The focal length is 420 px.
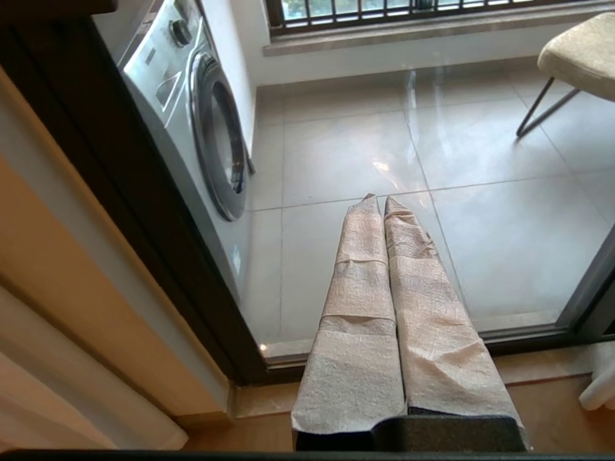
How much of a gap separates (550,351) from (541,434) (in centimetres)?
24.8

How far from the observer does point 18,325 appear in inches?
25.99

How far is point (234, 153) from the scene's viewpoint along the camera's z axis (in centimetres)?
136.5

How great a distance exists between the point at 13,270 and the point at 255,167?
1.216 m

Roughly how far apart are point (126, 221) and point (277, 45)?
146.2cm

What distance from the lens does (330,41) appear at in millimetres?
1893

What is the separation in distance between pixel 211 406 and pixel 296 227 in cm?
70.9

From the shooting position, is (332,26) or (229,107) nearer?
(229,107)

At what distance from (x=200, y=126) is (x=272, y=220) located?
624 mm

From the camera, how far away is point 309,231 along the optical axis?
1557 mm

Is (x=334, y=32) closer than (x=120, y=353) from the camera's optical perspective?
No

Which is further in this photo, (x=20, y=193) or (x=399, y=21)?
(x=399, y=21)

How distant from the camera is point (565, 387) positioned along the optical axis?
1.085 metres

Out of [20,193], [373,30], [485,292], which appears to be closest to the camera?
[20,193]

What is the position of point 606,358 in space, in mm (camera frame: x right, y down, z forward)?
(858, 367, 1109)

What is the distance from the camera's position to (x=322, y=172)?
1.746 m

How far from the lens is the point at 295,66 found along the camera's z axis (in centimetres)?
198.2

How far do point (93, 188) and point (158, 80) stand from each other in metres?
0.356

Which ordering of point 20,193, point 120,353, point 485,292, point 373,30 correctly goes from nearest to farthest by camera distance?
point 20,193
point 120,353
point 485,292
point 373,30

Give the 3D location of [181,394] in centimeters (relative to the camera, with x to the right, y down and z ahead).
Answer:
(-29.1, 38.9, 100.2)

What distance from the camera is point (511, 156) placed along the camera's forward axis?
1678 mm

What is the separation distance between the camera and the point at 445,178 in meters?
1.639

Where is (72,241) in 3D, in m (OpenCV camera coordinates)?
(-0.320, 0.017, 0.608)
